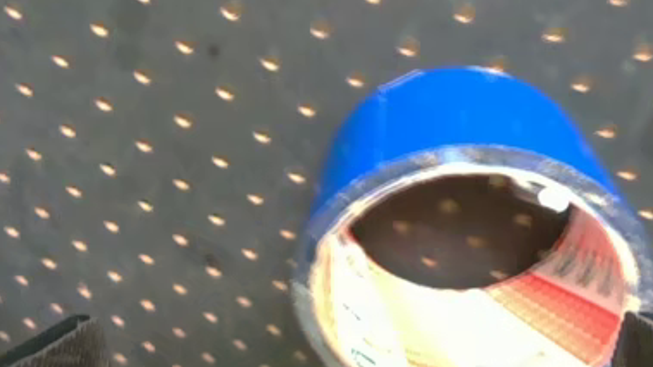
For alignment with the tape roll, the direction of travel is right.
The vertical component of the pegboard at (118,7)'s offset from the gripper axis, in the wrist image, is 0.033 m up.
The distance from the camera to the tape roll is 0.200 m.
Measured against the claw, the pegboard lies left.
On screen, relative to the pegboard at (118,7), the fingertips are lower.
